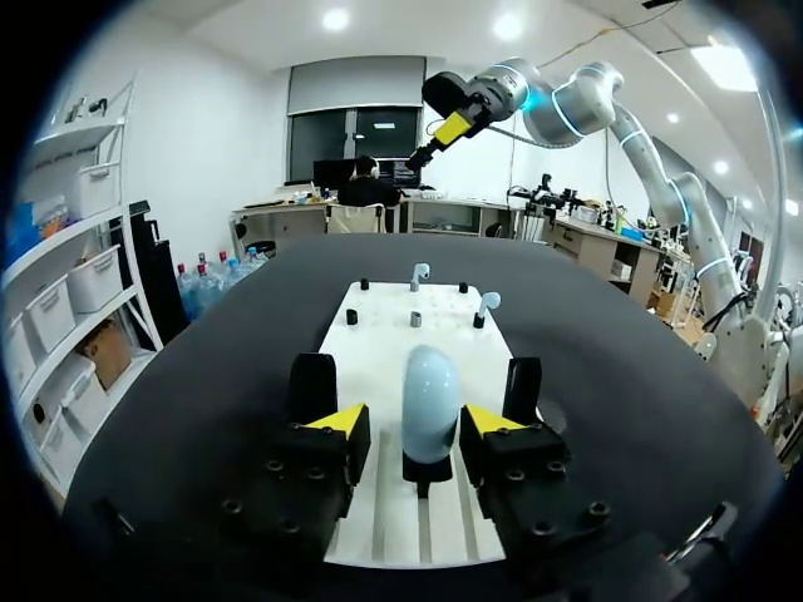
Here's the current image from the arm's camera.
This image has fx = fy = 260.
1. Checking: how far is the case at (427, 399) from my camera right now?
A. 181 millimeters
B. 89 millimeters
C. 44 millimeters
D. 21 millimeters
B.
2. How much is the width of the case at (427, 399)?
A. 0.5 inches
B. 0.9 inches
B.
